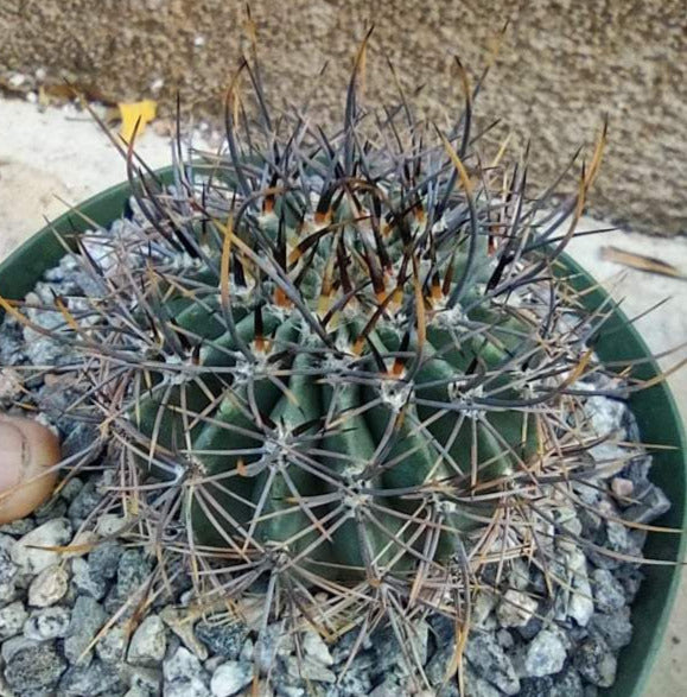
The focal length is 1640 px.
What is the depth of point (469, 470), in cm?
27.8
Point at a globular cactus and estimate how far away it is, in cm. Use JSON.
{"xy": [338, 357], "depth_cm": 27.1}
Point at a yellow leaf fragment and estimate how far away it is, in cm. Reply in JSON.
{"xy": [135, 116], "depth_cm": 45.0}
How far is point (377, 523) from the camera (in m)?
0.27
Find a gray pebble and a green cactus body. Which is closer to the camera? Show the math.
Gray pebble: pixel (83, 628), depth ≈ 30.9 cm
Green cactus body: pixel (341, 397), depth ≈ 27.2 cm
Depths: 27.2 < 30.9
Closer: green cactus body
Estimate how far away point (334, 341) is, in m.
0.27
